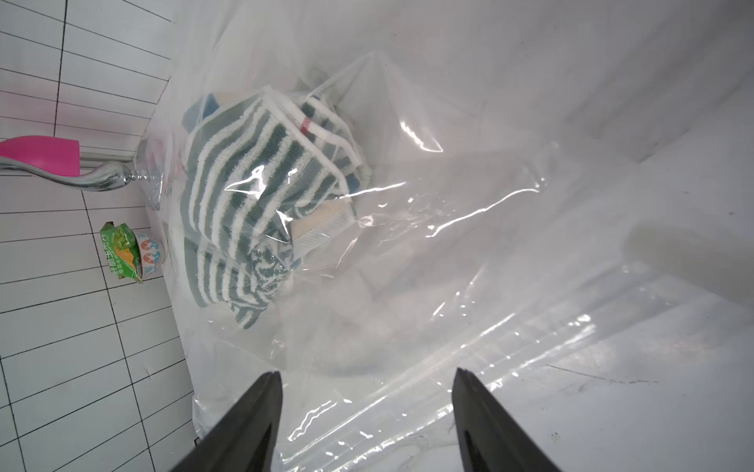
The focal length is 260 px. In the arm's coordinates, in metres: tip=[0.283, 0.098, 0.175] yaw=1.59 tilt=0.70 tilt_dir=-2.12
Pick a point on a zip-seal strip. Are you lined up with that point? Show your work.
Zip-seal strip: pixel (510, 347)
Going straight down, the gripper lands at: (478, 282)
Error right in the picture ≈ 0.026 m
Error up in the picture ≈ -0.048 m
Picture right, in the arm's axes = (cos(yaw), sin(yaw)) = (cos(1.59), sin(1.59)) = (-0.019, 1.000)
Picture up, in the arm's axes = (-sin(yaw), cos(yaw)) = (-1.000, -0.019)
Move = error right · picture right + error up · picture up = 0.026 · (-0.019, 1.000) + (-0.048) · (-1.000, -0.019) = (0.048, 0.027) m
Target = tip + move = (0.283, 0.098) + (0.048, 0.027) = (0.331, 0.125) m
Distance to move = √(0.048² + 0.027²) = 0.055 m
Lined up (within 0.02 m)? 0.055 ≥ 0.02, so no
